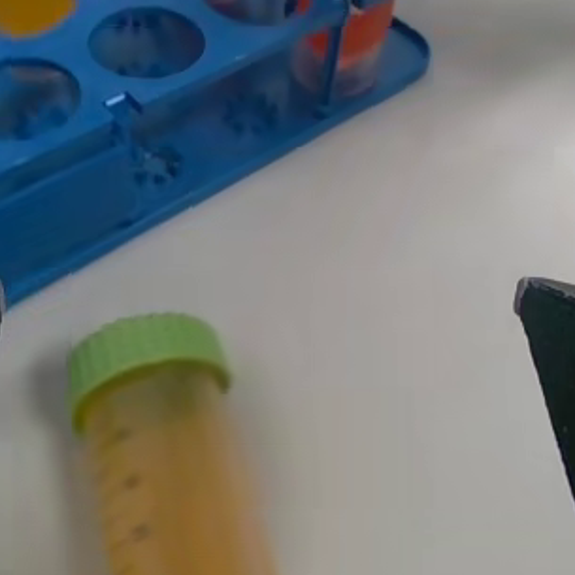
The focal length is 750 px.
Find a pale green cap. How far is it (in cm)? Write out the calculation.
Pixel: (131, 345)
Edge pixels: (69, 384), (217, 341)
Apparent size = √((217 - 69)² + (384 - 341)²) = 154 px
Actual size ≈ 3.1 cm
Depth = focal length · actual size / apparent size = 750 · 3.1 / 154 = 15.1 cm
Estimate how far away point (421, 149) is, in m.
0.221
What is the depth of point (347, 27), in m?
0.211
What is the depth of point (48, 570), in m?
0.149
